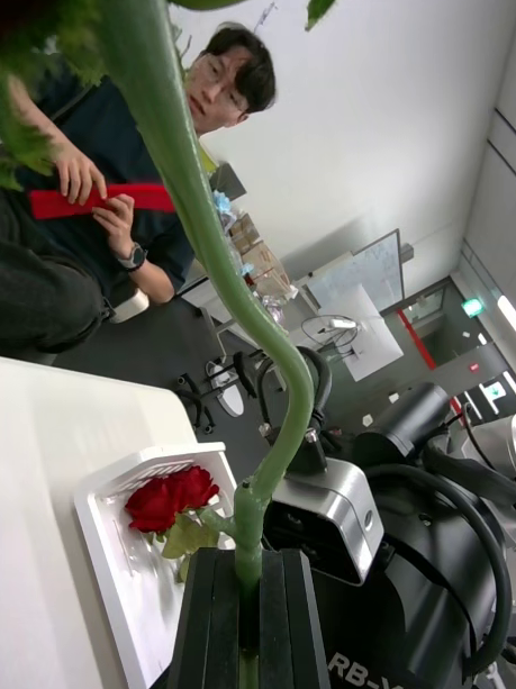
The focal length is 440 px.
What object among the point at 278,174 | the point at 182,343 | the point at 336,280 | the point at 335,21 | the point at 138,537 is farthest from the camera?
the point at 336,280

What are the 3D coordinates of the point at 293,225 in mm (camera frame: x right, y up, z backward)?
(276, 922, -3403)

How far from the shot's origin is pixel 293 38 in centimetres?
213.6

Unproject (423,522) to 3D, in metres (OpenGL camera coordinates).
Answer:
(0.078, -0.084, -0.209)

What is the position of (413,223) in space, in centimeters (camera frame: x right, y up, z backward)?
(146.9, 115.3, -417.8)

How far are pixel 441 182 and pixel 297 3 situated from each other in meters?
2.279

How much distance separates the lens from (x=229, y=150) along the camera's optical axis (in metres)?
2.527

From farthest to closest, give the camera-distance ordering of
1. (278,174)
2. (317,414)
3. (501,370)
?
(501,370) → (278,174) → (317,414)

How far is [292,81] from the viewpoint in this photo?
7.643 feet

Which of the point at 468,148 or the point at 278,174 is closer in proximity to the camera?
the point at 278,174

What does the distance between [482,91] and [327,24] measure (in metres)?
1.523

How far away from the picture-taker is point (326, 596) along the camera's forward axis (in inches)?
6.97

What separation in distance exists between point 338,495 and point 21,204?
104.0 centimetres

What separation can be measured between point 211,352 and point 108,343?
152.2 centimetres

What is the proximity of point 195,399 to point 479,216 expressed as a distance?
134.32 inches

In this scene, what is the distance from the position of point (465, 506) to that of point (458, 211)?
477.1 cm

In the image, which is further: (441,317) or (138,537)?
(441,317)

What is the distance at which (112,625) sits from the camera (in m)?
0.484

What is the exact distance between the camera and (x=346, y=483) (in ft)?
0.477

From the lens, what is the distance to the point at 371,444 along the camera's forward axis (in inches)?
10.38

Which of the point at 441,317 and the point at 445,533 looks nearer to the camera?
the point at 445,533

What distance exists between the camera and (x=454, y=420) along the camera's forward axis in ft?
0.994

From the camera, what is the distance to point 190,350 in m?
3.440
